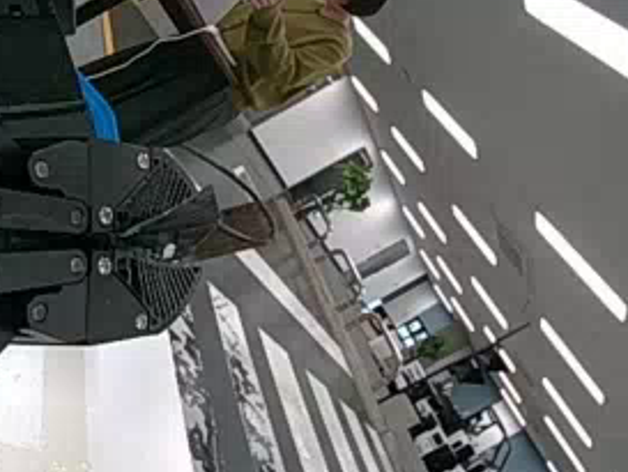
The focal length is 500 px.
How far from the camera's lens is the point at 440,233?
7764 mm

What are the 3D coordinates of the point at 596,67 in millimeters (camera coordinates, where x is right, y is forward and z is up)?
(1695, 2838, 1010)

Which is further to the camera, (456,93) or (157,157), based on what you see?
(456,93)

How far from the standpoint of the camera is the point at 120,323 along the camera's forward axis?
0.191 m

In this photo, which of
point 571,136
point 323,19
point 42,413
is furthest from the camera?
point 571,136

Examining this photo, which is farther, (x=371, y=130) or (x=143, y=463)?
(x=371, y=130)

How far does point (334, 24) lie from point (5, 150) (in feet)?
6.494

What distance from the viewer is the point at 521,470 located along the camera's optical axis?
7.467m

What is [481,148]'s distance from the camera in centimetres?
526.6

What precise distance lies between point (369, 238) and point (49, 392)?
781.6 cm

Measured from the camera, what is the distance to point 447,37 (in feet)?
15.302

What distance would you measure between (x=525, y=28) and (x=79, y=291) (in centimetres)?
386.1

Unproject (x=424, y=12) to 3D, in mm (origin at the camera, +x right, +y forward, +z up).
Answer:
(1108, 4899, 2233)

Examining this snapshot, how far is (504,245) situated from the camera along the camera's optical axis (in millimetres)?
6177

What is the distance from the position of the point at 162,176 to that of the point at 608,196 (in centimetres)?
388.4

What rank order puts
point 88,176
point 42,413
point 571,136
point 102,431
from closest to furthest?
point 88,176 < point 42,413 < point 102,431 < point 571,136

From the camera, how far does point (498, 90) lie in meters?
4.224

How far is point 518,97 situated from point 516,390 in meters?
5.552

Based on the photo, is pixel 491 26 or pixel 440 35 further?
pixel 440 35

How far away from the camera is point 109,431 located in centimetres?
47.2

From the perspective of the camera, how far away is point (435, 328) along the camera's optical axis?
8.293m

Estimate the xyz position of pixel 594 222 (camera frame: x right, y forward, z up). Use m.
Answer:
(2.247, 3.799, 0.111)

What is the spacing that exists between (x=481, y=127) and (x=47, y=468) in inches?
202.43
